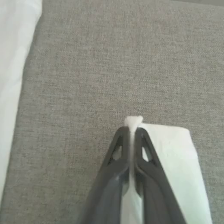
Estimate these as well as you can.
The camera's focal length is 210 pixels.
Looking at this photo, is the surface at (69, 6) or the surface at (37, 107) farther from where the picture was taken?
the surface at (69, 6)
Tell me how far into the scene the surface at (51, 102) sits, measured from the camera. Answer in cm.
12.8 centimetres
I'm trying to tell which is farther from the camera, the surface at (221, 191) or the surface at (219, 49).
the surface at (219, 49)
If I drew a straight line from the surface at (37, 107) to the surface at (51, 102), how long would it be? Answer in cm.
0.9 centimetres
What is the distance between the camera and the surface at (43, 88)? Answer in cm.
13.0 centimetres
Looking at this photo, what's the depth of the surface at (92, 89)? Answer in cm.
13.2 centimetres
